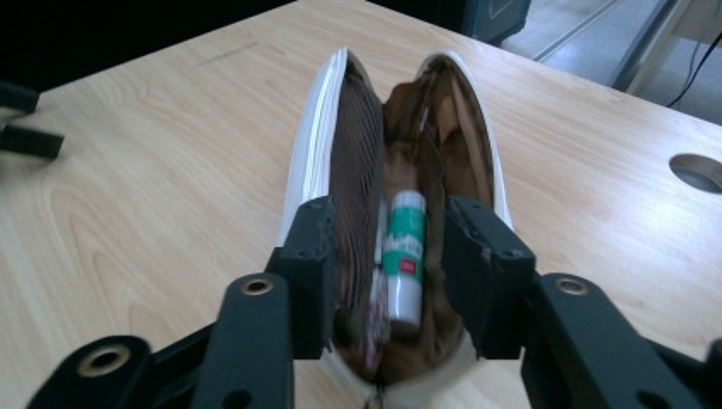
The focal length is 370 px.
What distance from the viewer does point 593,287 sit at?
6.9 cm

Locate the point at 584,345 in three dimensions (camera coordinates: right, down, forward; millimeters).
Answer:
(33, 21, 55)

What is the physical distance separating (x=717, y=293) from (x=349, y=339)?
0.244m

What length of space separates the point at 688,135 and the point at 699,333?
214mm

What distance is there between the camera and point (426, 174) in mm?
262

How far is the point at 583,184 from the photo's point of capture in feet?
0.984

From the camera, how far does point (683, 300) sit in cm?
23.1

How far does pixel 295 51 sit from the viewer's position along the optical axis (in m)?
0.456

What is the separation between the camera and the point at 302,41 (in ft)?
1.557

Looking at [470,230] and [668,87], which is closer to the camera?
[470,230]

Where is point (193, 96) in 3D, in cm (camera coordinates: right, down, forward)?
(-17.8, -11.5, 39.3)

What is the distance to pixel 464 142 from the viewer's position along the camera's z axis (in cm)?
19.5

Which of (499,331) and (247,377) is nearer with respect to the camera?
(247,377)

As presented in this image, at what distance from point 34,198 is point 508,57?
1.627ft

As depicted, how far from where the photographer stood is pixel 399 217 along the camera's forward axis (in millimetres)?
247

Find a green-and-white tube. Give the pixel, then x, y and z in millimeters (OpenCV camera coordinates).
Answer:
(404, 247), at (27, 27, 229)

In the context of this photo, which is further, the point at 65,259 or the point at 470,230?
the point at 65,259

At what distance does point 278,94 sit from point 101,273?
235 mm
